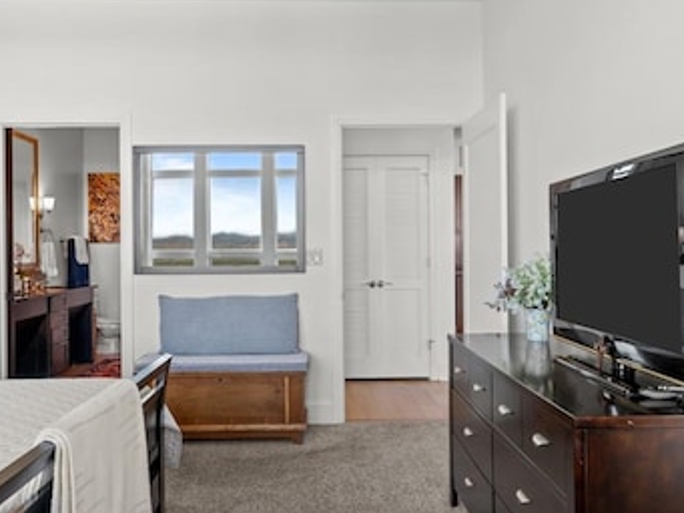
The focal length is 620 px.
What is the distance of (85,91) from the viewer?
13.8ft

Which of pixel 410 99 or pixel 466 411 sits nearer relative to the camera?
pixel 466 411

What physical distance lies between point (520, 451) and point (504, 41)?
276cm

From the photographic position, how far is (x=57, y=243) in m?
6.25

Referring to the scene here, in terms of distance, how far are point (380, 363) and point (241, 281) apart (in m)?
1.95

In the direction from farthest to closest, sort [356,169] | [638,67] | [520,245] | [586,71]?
[356,169]
[520,245]
[586,71]
[638,67]

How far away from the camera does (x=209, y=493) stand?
120 inches

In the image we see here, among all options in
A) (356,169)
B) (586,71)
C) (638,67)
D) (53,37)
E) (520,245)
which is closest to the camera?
(638,67)

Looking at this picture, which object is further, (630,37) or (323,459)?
(323,459)

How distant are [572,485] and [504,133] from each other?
2239 millimetres

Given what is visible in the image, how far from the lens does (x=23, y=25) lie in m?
4.17

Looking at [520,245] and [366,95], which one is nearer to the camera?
[520,245]

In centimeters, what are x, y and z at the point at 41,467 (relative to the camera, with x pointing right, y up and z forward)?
(-75, -53, 153)

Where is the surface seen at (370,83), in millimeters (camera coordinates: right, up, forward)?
(195, 1223, 4345)

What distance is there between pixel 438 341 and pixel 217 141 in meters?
2.77

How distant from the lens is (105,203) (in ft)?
22.1

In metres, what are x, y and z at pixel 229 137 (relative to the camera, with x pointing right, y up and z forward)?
(-0.79, 0.83, 4.29)

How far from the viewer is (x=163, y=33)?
13.9 ft

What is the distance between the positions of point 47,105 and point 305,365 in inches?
98.7

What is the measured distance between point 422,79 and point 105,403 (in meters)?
3.28

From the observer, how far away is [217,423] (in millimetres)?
3808

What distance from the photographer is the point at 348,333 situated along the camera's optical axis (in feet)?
18.9

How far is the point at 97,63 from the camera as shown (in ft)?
13.8
